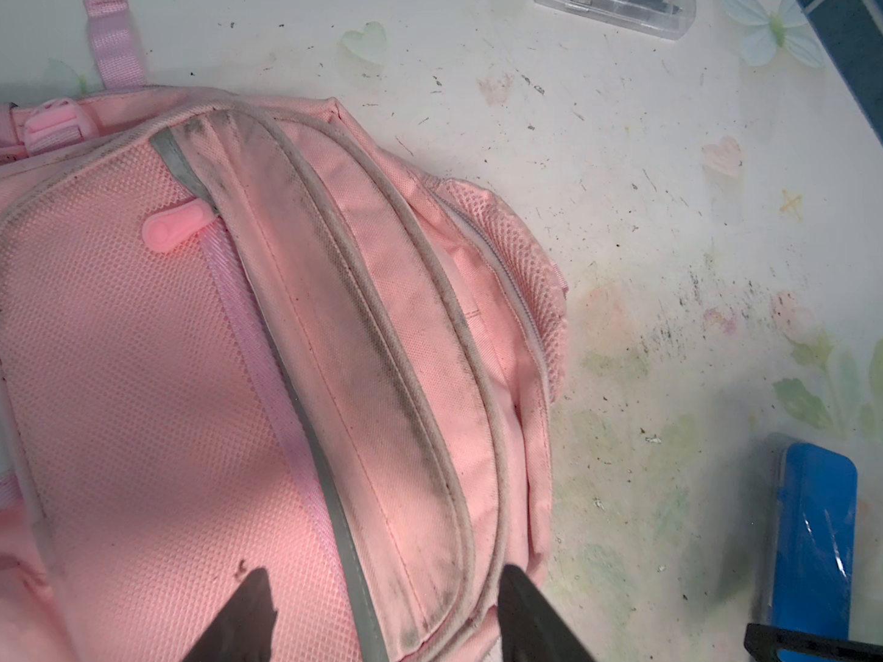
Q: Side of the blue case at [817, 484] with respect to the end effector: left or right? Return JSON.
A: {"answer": "right"}
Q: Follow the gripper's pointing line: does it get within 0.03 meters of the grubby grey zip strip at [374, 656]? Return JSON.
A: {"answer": false}
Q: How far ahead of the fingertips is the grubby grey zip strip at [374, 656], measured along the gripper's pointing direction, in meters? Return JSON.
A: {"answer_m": 0.025}
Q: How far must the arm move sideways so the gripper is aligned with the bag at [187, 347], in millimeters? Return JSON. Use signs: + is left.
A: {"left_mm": 77}
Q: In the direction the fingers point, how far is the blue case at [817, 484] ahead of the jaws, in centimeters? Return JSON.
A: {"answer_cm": 14.7}
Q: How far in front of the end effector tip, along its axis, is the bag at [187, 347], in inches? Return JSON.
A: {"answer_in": 3.5}
